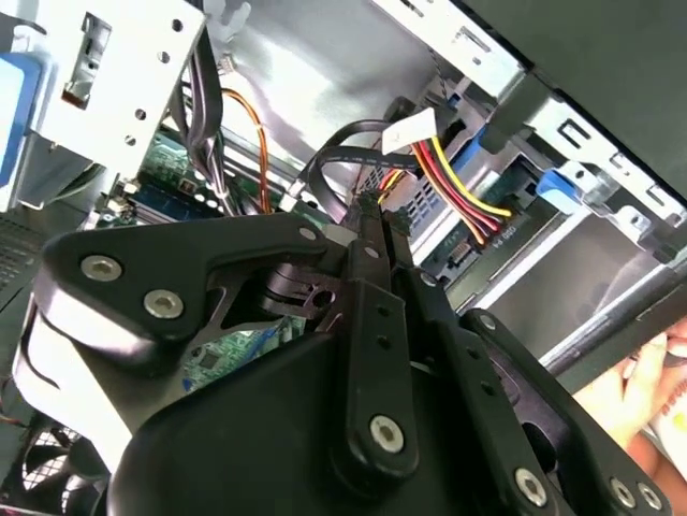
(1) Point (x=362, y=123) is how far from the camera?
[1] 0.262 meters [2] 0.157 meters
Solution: [1] 0.262 meters
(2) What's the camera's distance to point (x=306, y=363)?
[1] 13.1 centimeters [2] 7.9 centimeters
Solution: [2] 7.9 centimeters
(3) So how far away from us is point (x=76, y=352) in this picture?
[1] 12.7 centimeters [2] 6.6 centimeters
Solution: [2] 6.6 centimeters
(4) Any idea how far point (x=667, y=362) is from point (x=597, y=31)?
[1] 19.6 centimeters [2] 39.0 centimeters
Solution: [2] 39.0 centimeters
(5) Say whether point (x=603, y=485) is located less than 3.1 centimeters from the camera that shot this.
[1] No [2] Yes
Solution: [1] No
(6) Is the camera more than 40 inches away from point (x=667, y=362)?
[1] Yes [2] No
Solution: [2] No
